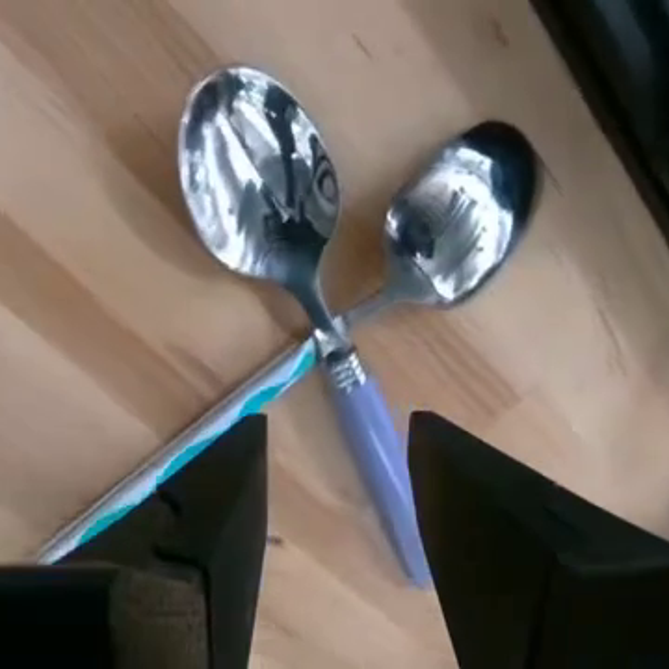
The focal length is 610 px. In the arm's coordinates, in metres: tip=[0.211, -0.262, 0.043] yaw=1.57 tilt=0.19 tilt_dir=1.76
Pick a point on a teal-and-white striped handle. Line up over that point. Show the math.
Teal-and-white striped handle: pixel (285, 370)
Going straight down, the gripper lands at: (287, 336)
Offset right in the picture ~ -0.001 m
Offset up in the picture ~ -0.009 m
Picture right, in the arm's axes = (cos(yaw), sin(yaw)) = (cos(1.57), sin(1.57)) = (0.001, 1.000)
Picture up, in the arm's axes = (-sin(yaw), cos(yaw)) = (-1.000, 0.001)
Move = offset right * picture right + offset up * picture up = -0.001 * (0.001, 1.000) + (-0.009) * (-1.000, 0.001) = (0.009, -0.001) m
Goal = tip + move = (0.211, -0.262) + (0.009, -0.001) = (0.220, -0.263) m
Distance to move = sqrt(0.009**2 + (-0.001)**2) = 0.009 m
Lined up before the move (within 0.02 m)? 0.009 < 0.02, so yes
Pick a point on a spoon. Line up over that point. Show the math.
Spoon: pixel (484, 166)
Going straight down, the gripper lands at: (287, 336)
Offset right in the picture ~ 0.051 m
Offset up in the picture ~ 0.043 m
Picture right, in the arm's axes = (cos(yaw), sin(yaw)) = (cos(1.57), sin(1.57)) = (0.001, 1.000)
Picture up, in the arm's axes = (-sin(yaw), cos(yaw)) = (-1.000, 0.001)
Move = offset right * picture right + offset up * picture up = 0.051 * (0.001, 1.000) + 0.043 * (-1.000, 0.001) = (-0.043, 0.051) m
Goal = tip + move = (0.211, -0.262) + (-0.043, 0.051) = (0.168, -0.211) m
Distance to move = sqrt((-0.043)**2 + 0.051**2) = 0.067 m
Lined up before the move (within 0.02 m)? 0.067 >= 0.02, so no
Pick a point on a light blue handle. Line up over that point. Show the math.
Light blue handle: pixel (368, 426)
Going straight down, the gripper lands at: (287, 336)
Offset right in the picture ~ 0.023 m
Offset up in the picture ~ -0.028 m
Picture right, in the arm's axes = (cos(yaw), sin(yaw)) = (cos(1.57), sin(1.57)) = (0.001, 1.000)
Picture up, in the arm's axes = (-sin(yaw), cos(yaw)) = (-1.000, 0.001)
Move = offset right * picture right + offset up * picture up = 0.023 * (0.001, 1.000) + (-0.028) * (-1.000, 0.001) = (0.028, 0.023) m
Goal = tip + move = (0.211, -0.262) + (0.028, 0.023) = (0.239, -0.239) m
Distance to move = sqrt(0.028**2 + 0.023**2) = 0.036 m
Lined up before the move (within 0.02 m)? 0.036 >= 0.02, so no
